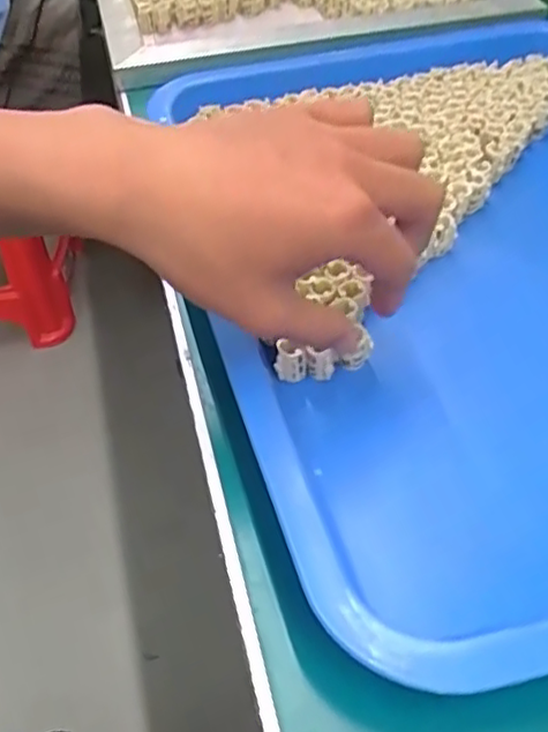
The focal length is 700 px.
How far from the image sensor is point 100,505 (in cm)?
126.8

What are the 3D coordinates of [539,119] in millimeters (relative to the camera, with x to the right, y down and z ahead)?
(178, -166, 495)

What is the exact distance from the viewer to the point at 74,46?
1032 mm

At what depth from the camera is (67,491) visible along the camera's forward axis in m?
1.28

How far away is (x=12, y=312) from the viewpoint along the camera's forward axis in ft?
4.40

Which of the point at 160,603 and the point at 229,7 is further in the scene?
the point at 160,603

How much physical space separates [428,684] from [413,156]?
20.6 centimetres

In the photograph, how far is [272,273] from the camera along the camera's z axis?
277 mm

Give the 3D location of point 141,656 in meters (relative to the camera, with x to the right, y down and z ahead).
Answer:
(-0.198, 0.433, 1.018)

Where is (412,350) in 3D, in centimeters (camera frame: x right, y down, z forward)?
(7.3, -0.8, 38.2)

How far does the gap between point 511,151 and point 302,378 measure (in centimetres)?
22.0

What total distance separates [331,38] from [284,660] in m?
0.49

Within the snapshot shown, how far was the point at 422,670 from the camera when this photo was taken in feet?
0.78

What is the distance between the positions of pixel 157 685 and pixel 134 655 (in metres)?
0.06

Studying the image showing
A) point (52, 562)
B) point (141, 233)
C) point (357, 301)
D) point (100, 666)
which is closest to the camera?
point (141, 233)

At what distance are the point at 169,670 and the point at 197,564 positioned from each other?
15.8cm

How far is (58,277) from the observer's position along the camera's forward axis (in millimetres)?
1366

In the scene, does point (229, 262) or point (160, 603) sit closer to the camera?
point (229, 262)

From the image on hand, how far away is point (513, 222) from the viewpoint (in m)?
0.44

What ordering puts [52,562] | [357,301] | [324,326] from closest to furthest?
1. [324,326]
2. [357,301]
3. [52,562]

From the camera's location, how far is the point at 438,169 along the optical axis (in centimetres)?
43.9

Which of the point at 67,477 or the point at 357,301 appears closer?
the point at 357,301

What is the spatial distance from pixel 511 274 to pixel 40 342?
1.15m
